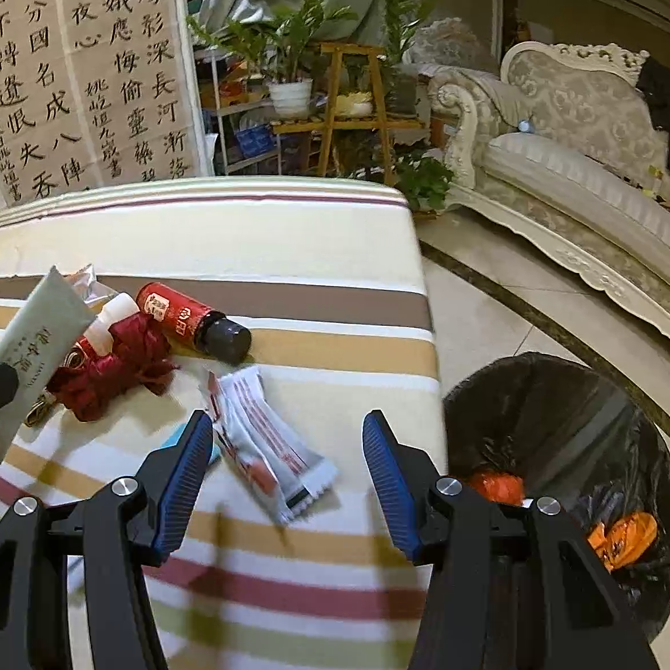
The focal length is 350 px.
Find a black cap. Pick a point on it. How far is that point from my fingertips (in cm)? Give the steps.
Where the fingertips would meet: at (292, 429), depth ≈ 12.9 cm
Black cap: at (226, 340), depth ≈ 16.4 cm
Forward = object depth - fingertip depth = 16.4 - 12.9 = 3.5 cm
Right of the fingertips ≈ -3.1 cm
Down from the fingertips ≈ -3.3 cm
Total distance = √(forward² + right² + down²) = √(3.5² + (-3.1)² + (-3.3)²) = 5.7 cm
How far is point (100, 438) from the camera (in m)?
0.146
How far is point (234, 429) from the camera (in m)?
0.132
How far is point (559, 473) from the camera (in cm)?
23.4
